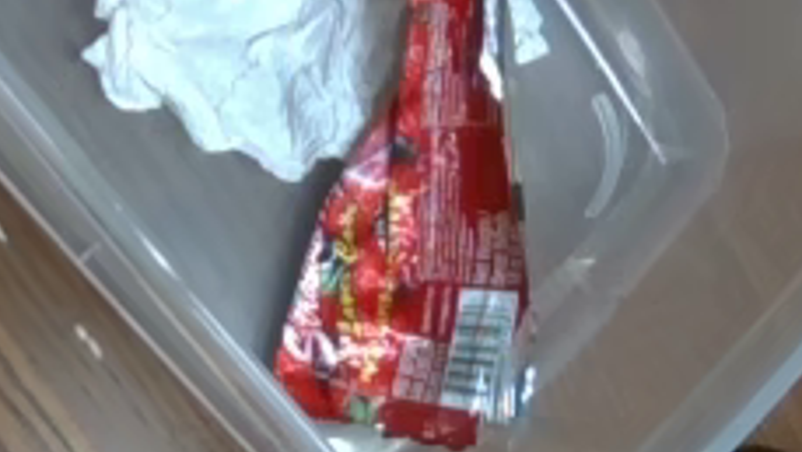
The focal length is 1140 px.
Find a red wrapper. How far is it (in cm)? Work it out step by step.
Pixel: (408, 310)
Endpoints: (382, 430), (489, 2)
Size in pixels = √((489 − 382)² + (430 − 2)²) = 441 px
Actual size ≈ 11.5 cm
Depth = focal length × actual size / size in pixels = 1140 × 11.5 / 441 = 29.7 cm
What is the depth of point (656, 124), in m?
0.365
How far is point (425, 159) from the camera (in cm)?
30.5
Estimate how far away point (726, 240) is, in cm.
34.8
